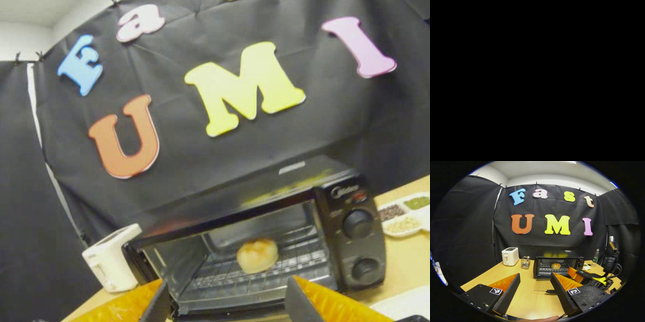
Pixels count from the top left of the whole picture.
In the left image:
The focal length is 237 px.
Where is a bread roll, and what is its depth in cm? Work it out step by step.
Location: (257, 255)
Edges: (236, 260), (278, 252)
Span in the image = sqrt((278 - 236)**2 + (260 - 252)**2) = 43 px
Real span ~ 7.2 cm
Depth = focal length * real span / span in the image = 237 * 7.2 / 43 = 39.7 cm
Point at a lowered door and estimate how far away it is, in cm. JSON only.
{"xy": [229, 309], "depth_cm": 31.2}
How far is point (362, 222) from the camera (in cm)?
23.0
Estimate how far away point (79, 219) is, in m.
0.933
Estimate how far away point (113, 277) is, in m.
0.557
